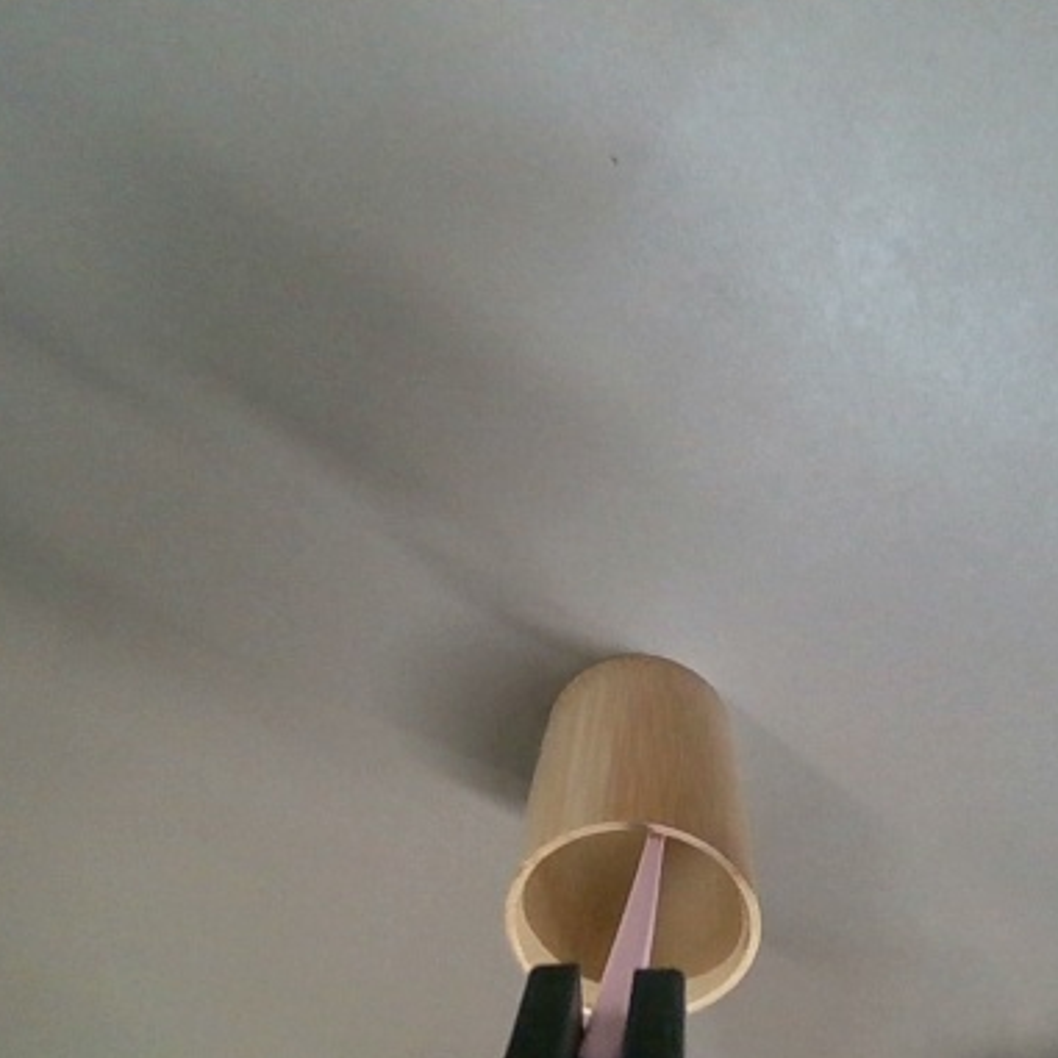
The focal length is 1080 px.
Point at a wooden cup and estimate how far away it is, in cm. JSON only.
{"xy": [637, 742], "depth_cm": 37.1}
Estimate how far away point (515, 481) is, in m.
0.412
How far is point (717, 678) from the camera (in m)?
0.444
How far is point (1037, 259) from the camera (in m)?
0.382
